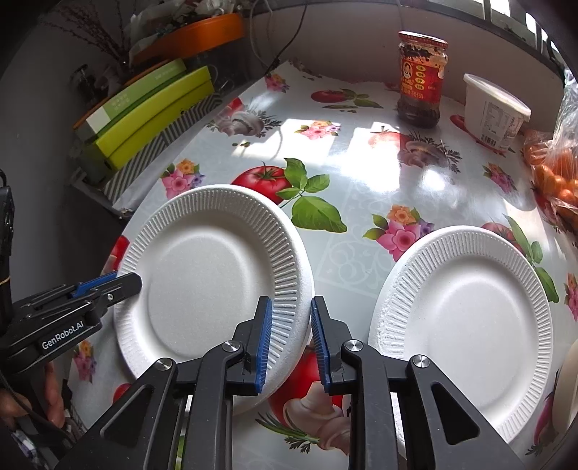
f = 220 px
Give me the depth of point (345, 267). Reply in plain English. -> Along the camera's viewing axis, point (345, 267) is 6.1 inches out.
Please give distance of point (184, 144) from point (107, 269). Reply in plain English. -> The 3D distance between point (184, 144) and point (107, 269) comes to 10.0 inches.
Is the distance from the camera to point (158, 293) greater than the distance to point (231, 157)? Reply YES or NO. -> NO
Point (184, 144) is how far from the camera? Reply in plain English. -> Point (184, 144) is at a depth of 13.1 inches.
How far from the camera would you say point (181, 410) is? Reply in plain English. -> In this image, the depth of point (181, 410) is roughly 2.2 inches.
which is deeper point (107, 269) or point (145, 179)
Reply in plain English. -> Comparing how far point (107, 269) and point (145, 179) are from the camera, the farther is point (145, 179).
